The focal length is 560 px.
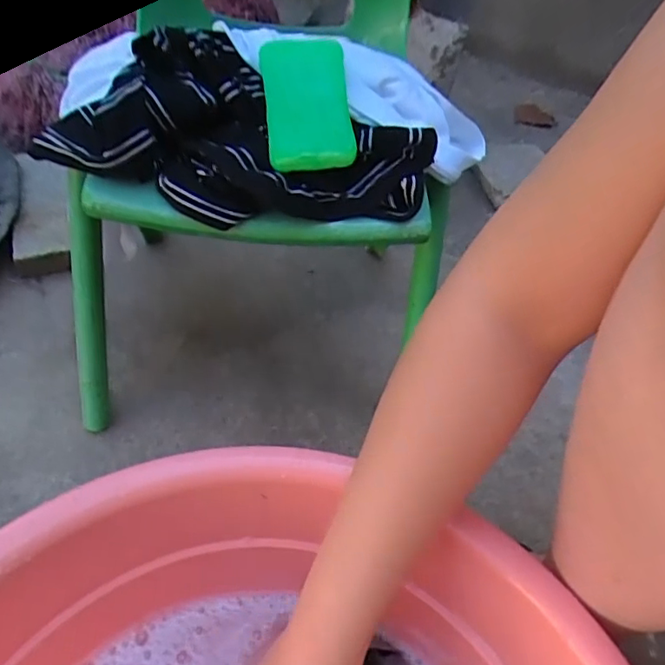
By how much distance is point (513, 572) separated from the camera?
1.197 feet

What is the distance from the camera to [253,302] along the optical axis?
0.730 m

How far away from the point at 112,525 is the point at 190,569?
8.3cm

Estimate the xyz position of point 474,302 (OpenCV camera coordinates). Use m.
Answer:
(0.071, -0.015, 0.280)

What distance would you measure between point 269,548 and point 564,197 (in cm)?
32.1

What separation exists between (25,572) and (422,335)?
0.272m

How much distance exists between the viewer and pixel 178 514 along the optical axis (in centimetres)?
38.1

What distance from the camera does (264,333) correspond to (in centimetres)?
71.4

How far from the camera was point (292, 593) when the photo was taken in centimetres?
45.2

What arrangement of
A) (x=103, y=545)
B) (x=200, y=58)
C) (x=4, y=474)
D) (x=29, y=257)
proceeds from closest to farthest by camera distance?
(x=103, y=545), (x=200, y=58), (x=4, y=474), (x=29, y=257)

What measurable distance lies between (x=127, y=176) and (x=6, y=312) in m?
0.361

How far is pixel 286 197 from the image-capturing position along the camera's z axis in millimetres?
403

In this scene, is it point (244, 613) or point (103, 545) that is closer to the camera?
point (103, 545)

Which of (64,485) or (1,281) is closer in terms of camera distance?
(64,485)

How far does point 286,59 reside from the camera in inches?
16.66

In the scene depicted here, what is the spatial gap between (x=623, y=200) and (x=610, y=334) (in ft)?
0.180

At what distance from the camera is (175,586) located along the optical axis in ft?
1.371

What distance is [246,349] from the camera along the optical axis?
687 mm

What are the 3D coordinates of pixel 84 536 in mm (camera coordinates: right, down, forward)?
(-155, 128, 352)

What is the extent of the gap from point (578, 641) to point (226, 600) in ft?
0.837

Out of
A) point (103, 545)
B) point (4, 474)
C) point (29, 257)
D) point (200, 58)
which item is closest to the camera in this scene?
point (103, 545)

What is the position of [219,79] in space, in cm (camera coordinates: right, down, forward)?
(-8.1, -18.1, 40.3)
